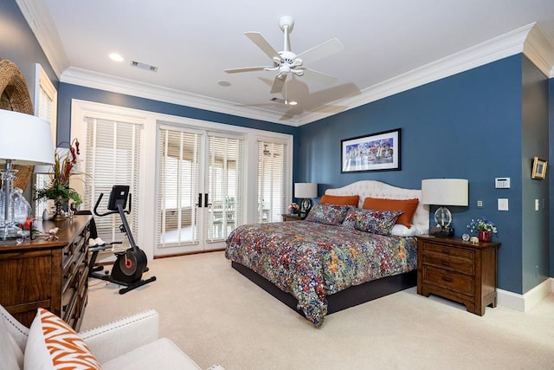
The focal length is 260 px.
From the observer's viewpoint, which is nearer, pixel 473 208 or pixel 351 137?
pixel 473 208

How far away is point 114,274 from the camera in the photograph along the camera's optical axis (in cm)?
340

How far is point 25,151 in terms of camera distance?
135 cm

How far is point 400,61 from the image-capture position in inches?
140

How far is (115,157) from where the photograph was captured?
438 cm

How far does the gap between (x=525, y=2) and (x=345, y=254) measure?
2.85 meters

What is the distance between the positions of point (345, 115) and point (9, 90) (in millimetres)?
4650

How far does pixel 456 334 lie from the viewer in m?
2.33

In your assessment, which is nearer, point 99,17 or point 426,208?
point 99,17

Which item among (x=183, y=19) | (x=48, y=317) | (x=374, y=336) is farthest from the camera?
(x=183, y=19)

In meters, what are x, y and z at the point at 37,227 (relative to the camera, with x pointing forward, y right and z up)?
(1.91, -1.73, -0.31)

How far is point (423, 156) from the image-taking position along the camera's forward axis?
3807 millimetres

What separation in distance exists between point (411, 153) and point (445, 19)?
1.81 meters

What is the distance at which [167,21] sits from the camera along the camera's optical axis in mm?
2766

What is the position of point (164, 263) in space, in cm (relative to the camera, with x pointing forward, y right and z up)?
(439, -186, -131)

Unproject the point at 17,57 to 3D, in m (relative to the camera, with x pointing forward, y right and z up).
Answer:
(2.35, -2.30, 1.13)

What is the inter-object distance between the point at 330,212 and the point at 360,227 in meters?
0.74

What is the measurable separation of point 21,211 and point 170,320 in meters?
1.53

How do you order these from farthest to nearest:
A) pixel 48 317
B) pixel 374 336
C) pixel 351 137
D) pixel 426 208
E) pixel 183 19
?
1. pixel 351 137
2. pixel 426 208
3. pixel 183 19
4. pixel 374 336
5. pixel 48 317

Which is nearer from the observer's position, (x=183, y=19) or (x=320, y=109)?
(x=183, y=19)

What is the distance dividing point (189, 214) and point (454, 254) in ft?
13.9

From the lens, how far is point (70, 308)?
69.1 inches

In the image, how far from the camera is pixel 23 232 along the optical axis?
1.52m
